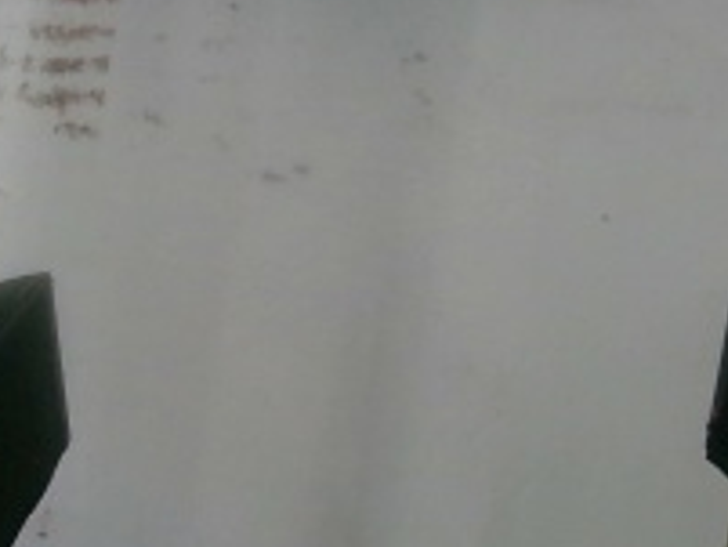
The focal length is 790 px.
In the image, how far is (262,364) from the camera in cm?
26.0

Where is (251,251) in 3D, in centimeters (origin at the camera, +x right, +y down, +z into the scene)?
(-3.8, -0.7, 25.9)

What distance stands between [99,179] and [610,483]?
0.195 m

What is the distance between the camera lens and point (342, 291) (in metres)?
0.260

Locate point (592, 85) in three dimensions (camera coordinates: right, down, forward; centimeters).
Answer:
(7.3, -6.1, 25.9)

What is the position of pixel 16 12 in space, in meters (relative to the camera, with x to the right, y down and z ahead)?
(-0.119, -0.089, 0.258)

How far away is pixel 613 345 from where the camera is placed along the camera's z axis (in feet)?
0.853

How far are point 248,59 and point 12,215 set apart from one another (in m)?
0.096

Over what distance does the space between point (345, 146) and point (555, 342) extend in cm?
9.3

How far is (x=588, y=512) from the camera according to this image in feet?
0.856

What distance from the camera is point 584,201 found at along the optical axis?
0.850 ft

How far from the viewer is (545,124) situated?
25.9 centimetres

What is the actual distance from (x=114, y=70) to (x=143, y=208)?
0.048 metres

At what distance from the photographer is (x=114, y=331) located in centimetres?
26.0

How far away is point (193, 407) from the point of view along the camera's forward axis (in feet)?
0.854

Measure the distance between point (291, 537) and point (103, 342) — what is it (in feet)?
0.297

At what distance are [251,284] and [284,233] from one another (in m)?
0.020

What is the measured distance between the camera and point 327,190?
259 mm
